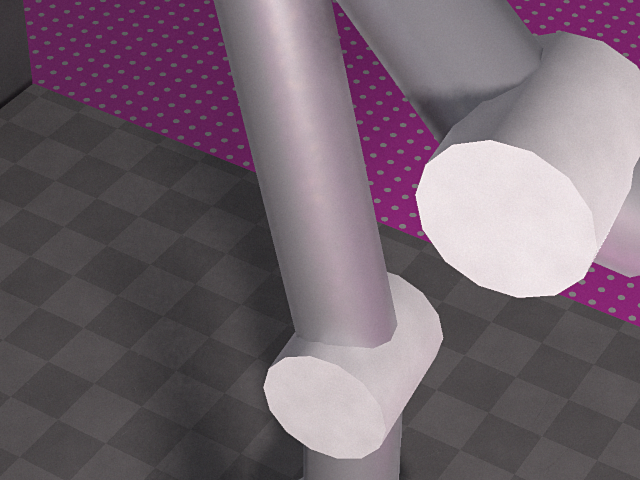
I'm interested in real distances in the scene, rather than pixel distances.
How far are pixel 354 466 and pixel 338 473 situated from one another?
0.045 feet

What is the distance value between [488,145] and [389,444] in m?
0.458

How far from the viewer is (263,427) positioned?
141.0 cm

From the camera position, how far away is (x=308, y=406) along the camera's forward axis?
116.1 centimetres

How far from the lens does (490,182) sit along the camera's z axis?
2.620 ft

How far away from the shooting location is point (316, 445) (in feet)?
3.875

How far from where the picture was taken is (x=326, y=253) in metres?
1.095

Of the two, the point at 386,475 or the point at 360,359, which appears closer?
the point at 360,359

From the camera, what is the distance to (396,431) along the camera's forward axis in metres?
1.207

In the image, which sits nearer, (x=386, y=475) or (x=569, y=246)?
(x=569, y=246)

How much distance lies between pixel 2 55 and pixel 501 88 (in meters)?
0.984

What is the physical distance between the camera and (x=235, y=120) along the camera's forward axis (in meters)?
2.917

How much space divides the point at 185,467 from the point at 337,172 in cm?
39.3

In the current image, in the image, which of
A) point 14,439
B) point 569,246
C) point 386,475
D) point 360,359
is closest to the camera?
point 569,246

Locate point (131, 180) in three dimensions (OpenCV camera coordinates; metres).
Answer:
(-0.173, -0.055, 1.644)

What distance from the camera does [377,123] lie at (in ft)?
9.563

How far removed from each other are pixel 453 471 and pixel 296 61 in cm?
46.7

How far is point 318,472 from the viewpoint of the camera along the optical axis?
4.014ft

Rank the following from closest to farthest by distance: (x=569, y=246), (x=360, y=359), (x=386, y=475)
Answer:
(x=569, y=246), (x=360, y=359), (x=386, y=475)

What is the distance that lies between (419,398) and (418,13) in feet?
2.110

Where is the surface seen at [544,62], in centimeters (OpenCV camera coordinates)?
(10.4, -8.2, 82.9)

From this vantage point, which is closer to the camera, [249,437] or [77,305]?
[249,437]

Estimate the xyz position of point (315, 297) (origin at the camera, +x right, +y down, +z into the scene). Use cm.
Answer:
(-0.3, 3.6, 111.7)
